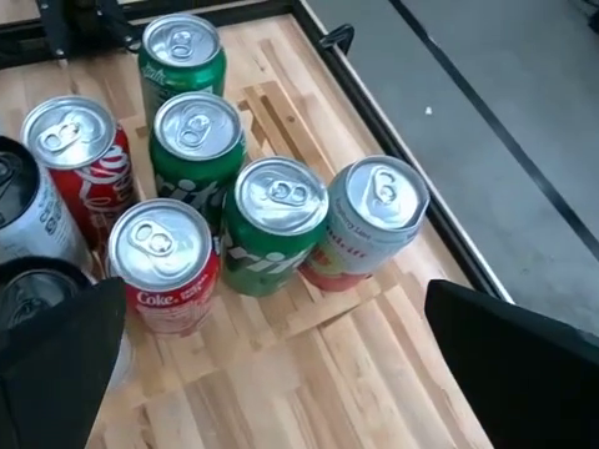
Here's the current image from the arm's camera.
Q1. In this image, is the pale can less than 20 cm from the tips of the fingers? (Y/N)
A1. Y

